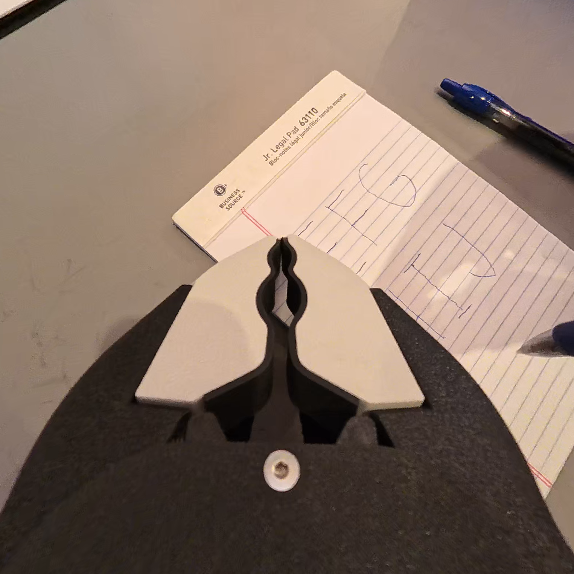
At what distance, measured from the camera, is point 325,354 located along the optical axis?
76 millimetres

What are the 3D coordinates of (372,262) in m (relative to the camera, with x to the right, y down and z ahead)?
(0.042, -0.013, 0.150)

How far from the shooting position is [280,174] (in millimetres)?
153

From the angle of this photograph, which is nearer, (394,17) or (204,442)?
(204,442)

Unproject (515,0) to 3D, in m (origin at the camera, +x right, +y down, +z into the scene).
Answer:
(0.154, -0.193, 0.186)

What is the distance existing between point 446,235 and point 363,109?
0.08m

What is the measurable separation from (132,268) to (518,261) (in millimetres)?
191

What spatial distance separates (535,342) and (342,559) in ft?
0.35

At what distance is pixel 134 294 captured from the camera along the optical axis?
14.0 centimetres

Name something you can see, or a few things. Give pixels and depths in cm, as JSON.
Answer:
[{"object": "white lined notepad", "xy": [432, 248], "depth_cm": 15.3}]

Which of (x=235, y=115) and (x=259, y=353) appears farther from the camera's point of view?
(x=235, y=115)

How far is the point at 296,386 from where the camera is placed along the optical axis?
0.250 ft

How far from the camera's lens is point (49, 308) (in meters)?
0.14

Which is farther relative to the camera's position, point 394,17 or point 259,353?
point 394,17

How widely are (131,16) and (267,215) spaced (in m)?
0.15

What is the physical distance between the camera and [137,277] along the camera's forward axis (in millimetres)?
141

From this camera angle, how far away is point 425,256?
0.498 feet

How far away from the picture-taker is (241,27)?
16.8 cm
